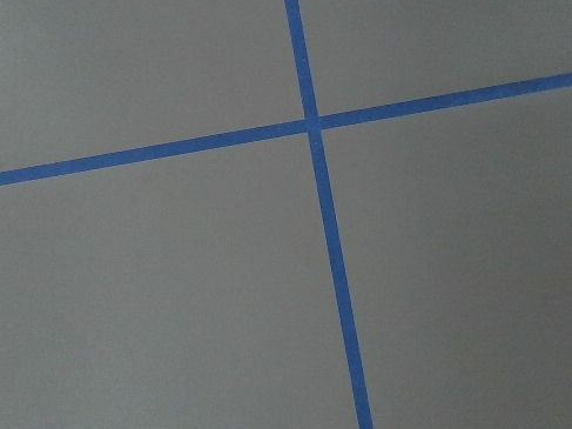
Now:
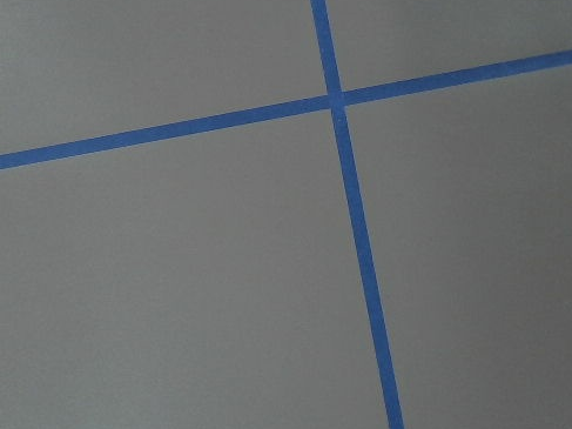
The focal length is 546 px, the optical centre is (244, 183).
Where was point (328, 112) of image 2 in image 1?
[305, 135]
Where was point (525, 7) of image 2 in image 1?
[491, 39]
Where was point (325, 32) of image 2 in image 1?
[303, 60]
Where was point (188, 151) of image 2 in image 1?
[173, 170]
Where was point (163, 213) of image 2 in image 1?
[150, 229]
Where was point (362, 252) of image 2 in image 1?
[336, 267]
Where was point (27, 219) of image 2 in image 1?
[21, 233]
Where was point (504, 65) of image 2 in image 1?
[470, 93]
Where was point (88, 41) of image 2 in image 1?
[80, 66]
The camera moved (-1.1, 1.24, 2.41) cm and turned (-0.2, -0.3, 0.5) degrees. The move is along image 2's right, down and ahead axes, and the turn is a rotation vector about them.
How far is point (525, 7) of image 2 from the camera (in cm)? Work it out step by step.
Same point in image 1: (491, 39)
Lens distortion: small
With the camera's turn undone = (491, 39) rotated by (0.2, 0.3, -0.5) degrees = (493, 34)
Shift in x = 493 - 525 = -32 px
Pixels from centre = 493 - 244 = 249 px
Depth = (focal length * move right - pixels from centre * move ahead) / shift = (546 * (-1.1) - 249 * 2.41) / (-32) = (-600.6 - 600.09) / (-32) = -1200.69 / (-32) = 37.5 cm
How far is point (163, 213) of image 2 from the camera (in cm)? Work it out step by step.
Same point in image 1: (150, 229)
Lens distortion: small
With the camera's turn undone = (150, 229) rotated by (0.2, 0.3, -0.5) degrees = (153, 228)
Shift in y = 228 - 213 = 15 px
Pixels from centre = 228 - 183 = 45 px
Depth = (focal length * move down - pixels from centre * move ahead) / shift = (546 * 1.24 - 45 * 2.41) / 15 = (677.04 - 108.45) / 15 = 568.59 / 15 = 37.9 cm
